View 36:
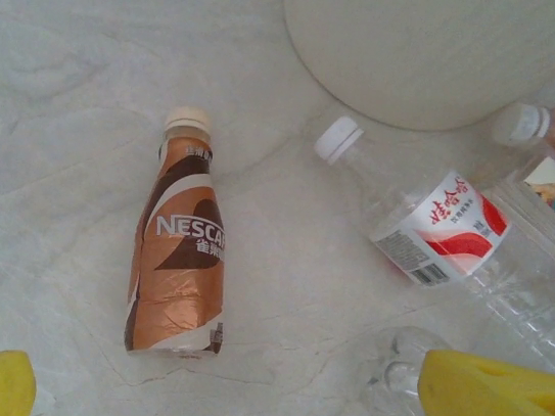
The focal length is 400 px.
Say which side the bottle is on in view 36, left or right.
left
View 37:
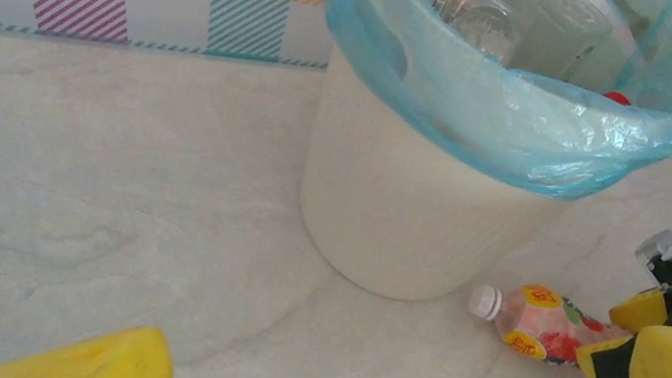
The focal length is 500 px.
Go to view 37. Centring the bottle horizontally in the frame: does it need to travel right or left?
left
